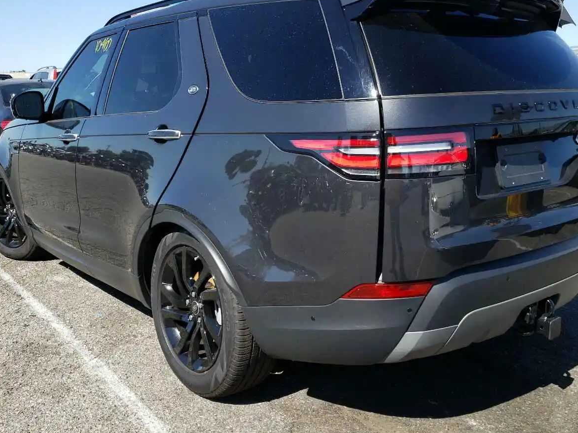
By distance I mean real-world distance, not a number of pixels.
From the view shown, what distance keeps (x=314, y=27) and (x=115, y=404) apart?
2037 mm

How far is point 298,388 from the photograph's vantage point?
10.0ft

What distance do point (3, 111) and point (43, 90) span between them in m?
1.05

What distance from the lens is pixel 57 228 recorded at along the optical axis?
4.28m

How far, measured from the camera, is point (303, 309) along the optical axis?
2359 millimetres

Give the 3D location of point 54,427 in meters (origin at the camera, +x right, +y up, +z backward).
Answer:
(-1.08, -0.98, -2.78)

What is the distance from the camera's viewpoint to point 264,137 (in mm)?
2417

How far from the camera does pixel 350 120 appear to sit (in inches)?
85.7

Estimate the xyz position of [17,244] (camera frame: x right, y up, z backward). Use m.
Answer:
(-2.47, -0.26, -5.52)

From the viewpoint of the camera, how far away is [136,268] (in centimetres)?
331

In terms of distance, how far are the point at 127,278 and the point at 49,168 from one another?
51.4 inches

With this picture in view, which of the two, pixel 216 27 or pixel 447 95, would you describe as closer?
pixel 447 95

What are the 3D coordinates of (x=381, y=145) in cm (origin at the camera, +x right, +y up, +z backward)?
(34, 26, -212)

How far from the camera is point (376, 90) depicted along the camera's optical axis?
7.10 feet

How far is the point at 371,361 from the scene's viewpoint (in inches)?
92.1

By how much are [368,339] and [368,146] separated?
0.75m

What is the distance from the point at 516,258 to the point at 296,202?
3.09ft

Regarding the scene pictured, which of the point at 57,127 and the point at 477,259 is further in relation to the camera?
the point at 57,127

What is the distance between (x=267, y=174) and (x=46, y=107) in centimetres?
276

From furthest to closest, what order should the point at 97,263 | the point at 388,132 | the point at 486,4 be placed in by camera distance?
the point at 97,263 > the point at 486,4 > the point at 388,132

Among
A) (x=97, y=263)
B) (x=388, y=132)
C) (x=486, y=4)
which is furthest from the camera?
(x=97, y=263)

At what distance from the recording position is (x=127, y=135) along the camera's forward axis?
10.7 feet

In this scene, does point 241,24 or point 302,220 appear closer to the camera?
point 302,220
